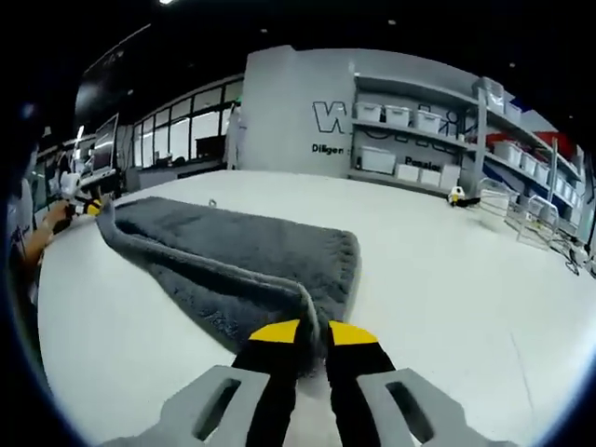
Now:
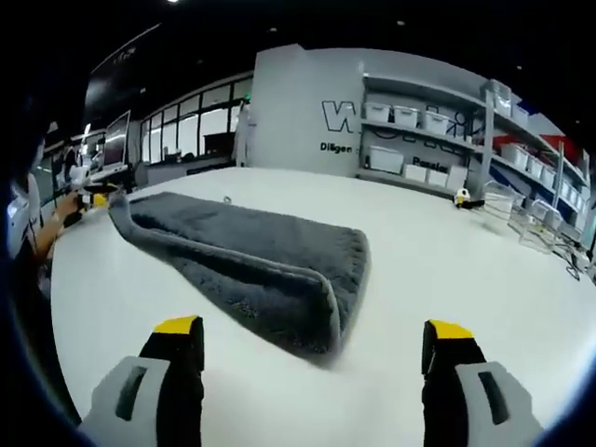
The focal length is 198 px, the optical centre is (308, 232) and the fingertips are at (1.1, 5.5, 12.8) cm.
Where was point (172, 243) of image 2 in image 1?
[149, 249]
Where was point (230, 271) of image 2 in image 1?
[204, 280]
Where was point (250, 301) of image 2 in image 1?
[222, 314]
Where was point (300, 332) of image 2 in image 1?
[279, 350]
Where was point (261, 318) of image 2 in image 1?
[234, 333]
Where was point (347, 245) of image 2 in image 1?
[336, 248]
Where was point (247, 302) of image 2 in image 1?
[219, 315]
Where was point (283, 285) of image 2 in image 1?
[259, 296]
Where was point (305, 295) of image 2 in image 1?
[282, 308]
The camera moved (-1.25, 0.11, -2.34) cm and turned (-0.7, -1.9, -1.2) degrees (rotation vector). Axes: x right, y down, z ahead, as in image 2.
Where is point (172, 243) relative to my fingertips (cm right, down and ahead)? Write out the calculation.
Match in image 1: (149, 249)
Lens distortion: too large to triangulate
Estimated depth ≈ 22.7 cm
Right of the camera ≈ -19.0 cm
Down from the camera ≈ 1.6 cm
From the fingertips = (right, down, depth) - fingertips = (-19.0, 1.6, 22.7) - (1.1, 5.5, 12.8) = (-20.1, -3.9, 9.9) cm
Is that point where the fingertips would close? no
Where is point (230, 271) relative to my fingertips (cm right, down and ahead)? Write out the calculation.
Match in image 1: (204, 280)
Lens distortion: too large to triangulate
Estimated depth ≈ 19.8 cm
Right of the camera ≈ -8.4 cm
Down from the camera ≈ 4.2 cm
From the fingertips = (right, down, depth) - fingertips = (-8.4, 4.2, 19.8) - (1.1, 5.5, 12.8) = (-9.5, -1.3, 7.0) cm
Is that point where the fingertips would close? no
